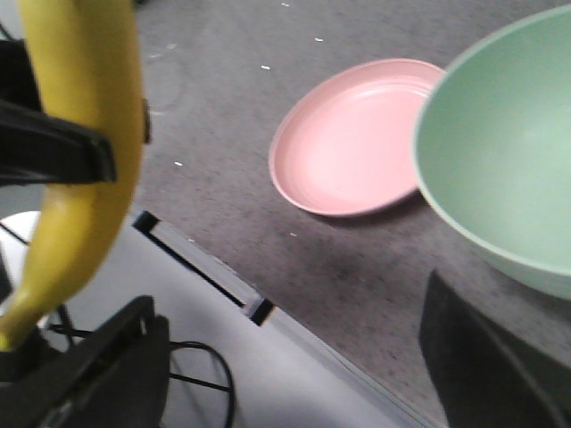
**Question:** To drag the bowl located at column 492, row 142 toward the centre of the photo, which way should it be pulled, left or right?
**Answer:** left

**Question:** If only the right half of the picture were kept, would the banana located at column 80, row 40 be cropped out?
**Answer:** yes

